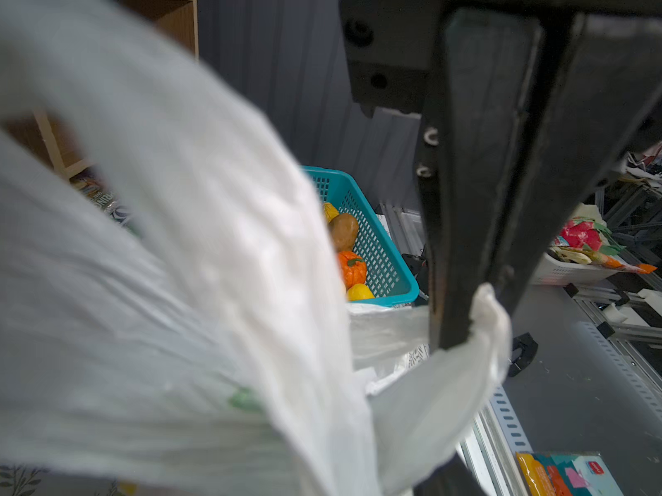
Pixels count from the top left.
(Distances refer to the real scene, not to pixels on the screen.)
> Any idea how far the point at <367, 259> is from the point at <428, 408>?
Roughly 45.3 cm in a straight line.
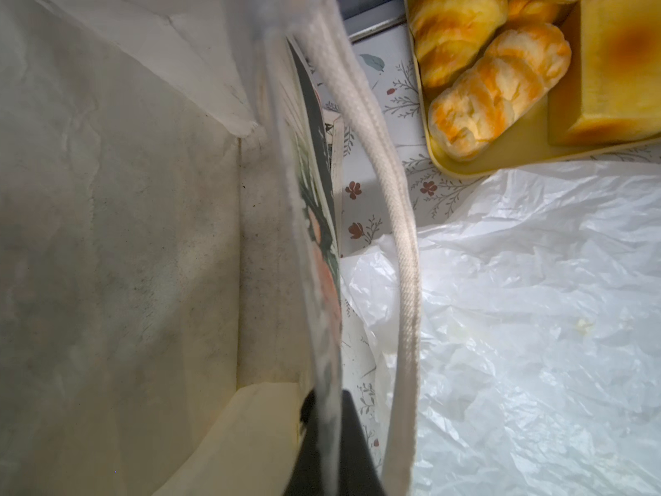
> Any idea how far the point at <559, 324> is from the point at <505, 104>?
Roughly 16.0 cm in a straight line.
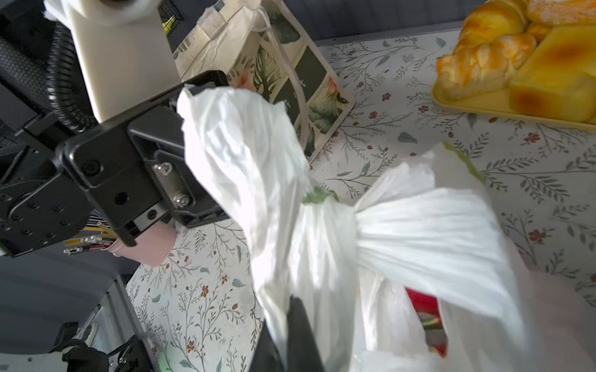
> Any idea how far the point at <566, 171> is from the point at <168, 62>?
Roughly 39.0 cm in a straight line.
